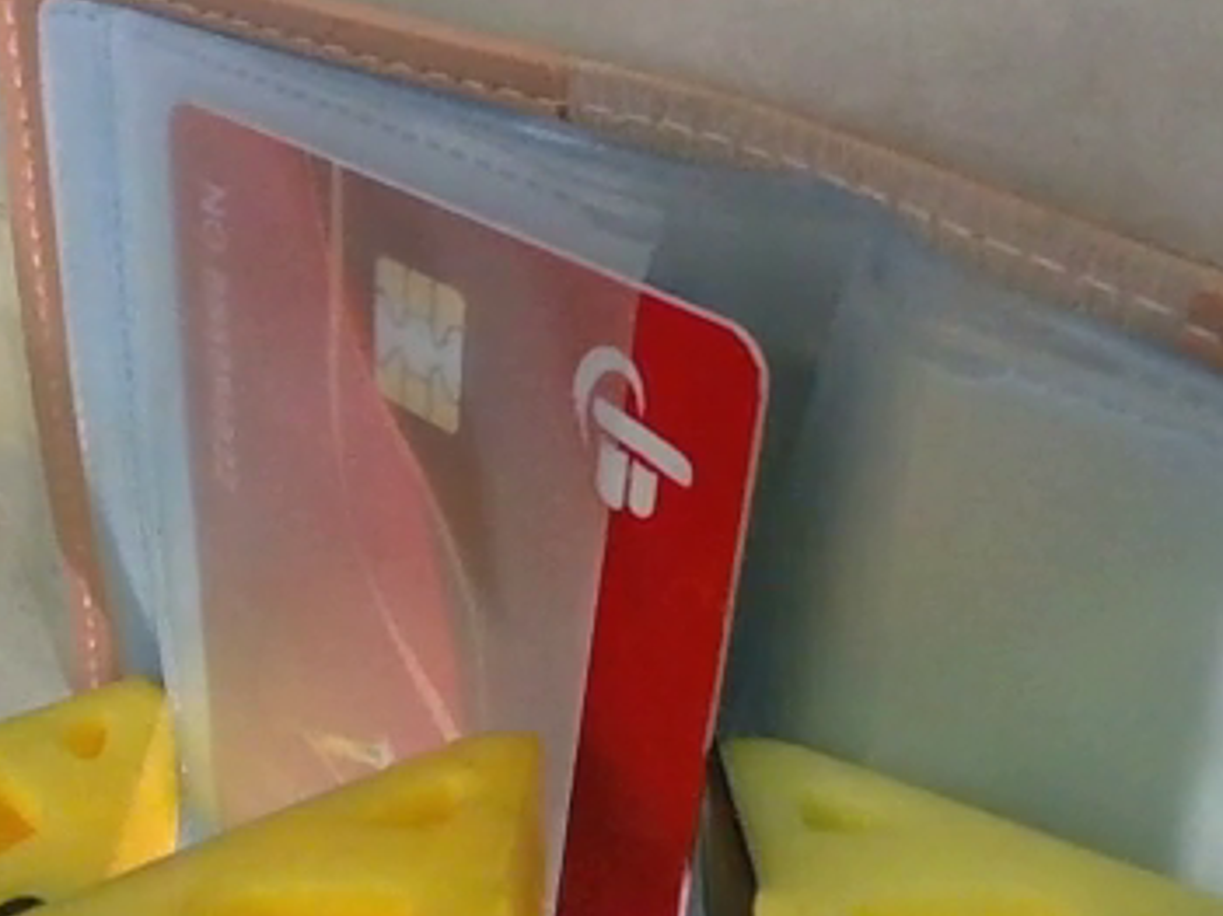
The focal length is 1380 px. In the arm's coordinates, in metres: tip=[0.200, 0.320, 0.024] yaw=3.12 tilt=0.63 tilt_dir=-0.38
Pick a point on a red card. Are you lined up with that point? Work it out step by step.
Red card: at (676, 498)
Spot straight below the gripper: (627, 806)
Gap right in the picture: about 0.004 m
Gap up in the picture: about 0.024 m
Picture right, in the arm's axes = (cos(yaw), sin(yaw)) = (cos(3.12), sin(3.12)) = (-1.000, 0.022)
Picture up, in the arm's axes = (-sin(yaw), cos(yaw)) = (-0.022, -1.000)
Move = gap right * picture right + gap up * picture up = 0.004 * (-1.000, 0.022) + 0.024 * (-0.022, -1.000) = (-0.005, -0.024) m
Goal = tip + move = (0.200, 0.320) + (-0.005, -0.024) = (0.195, 0.296) m
Distance to move = sqrt((-0.005)^2 + (-0.024)^2) = 0.025 m
Lined up (within 0.02 m)? 0.025 >= 0.02, so no
